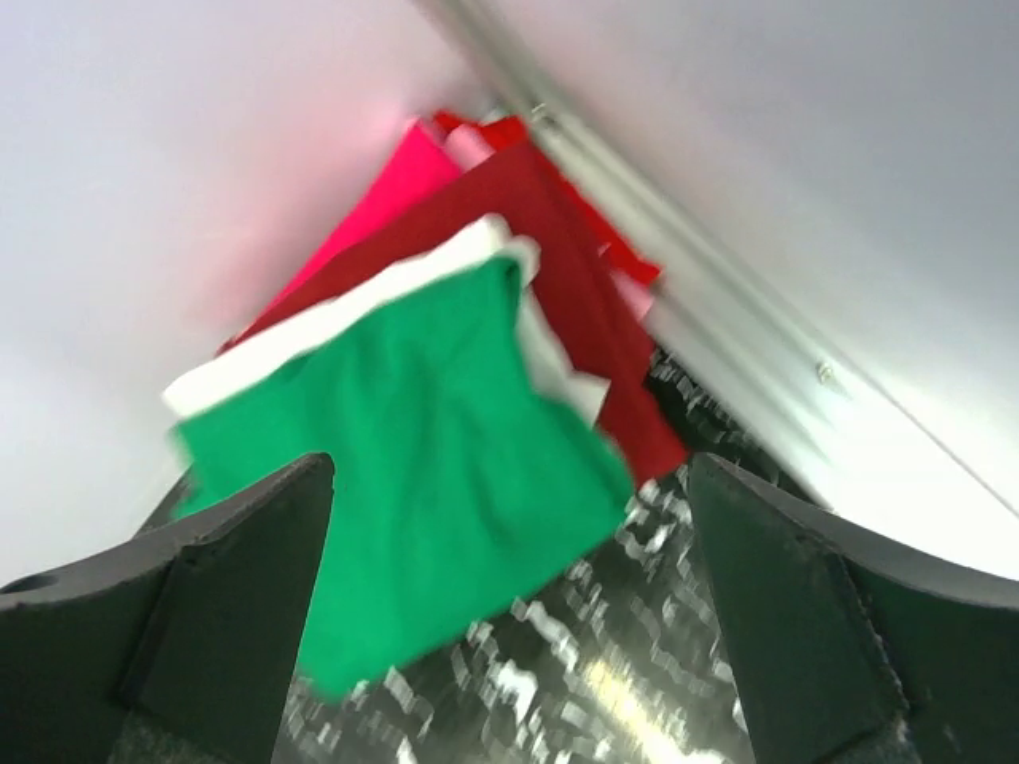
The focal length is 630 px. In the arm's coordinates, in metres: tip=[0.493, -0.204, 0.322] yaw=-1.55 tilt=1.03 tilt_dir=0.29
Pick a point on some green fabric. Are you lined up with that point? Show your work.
Green fabric: pixel (475, 486)
Going straight down, the gripper lands at: (696, 456)
Offset right in the image: about -0.096 m
Offset up in the image: about -0.014 m
Image right, in the arm's axes = (cos(yaw), sin(yaw)) = (cos(-1.55), sin(-1.55)) = (0.021, -1.000)
Image up, in the arm's axes = (-sin(yaw), cos(yaw)) = (1.000, 0.021)
Move = offset right * image right + offset up * image up = -0.096 * (0.021, -1.000) + (-0.014) * (1.000, 0.021) = (-0.016, 0.096) m
Goal = tip + move = (0.493, -0.204) + (-0.016, 0.096) = (0.477, -0.108) m
Length of the move = sqrt((-0.016)^2 + 0.096^2) = 0.097 m
Lined up (within 0.02 m)? 0.097 >= 0.02, so no
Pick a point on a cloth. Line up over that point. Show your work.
Cloth: pixel (607, 343)
Going straight down, the gripper lands at: (696, 456)
Offset right in the image: about -0.037 m
Offset up in the image: about 0.068 m
Image right, in the arm's axes = (cos(yaw), sin(yaw)) = (cos(-1.55), sin(-1.55)) = (0.021, -1.000)
Image up, in the arm's axes = (-sin(yaw), cos(yaw)) = (1.000, 0.021)
Move = offset right * image right + offset up * image up = -0.037 * (0.021, -1.000) + 0.068 * (1.000, 0.021) = (0.067, 0.038) m
Goal = tip + move = (0.493, -0.204) + (0.067, 0.038) = (0.560, -0.166) m
Length of the move = sqrt(0.067^2 + 0.038^2) = 0.077 m
Lined up before moving (within 0.02 m)? 0.077 >= 0.02, so no
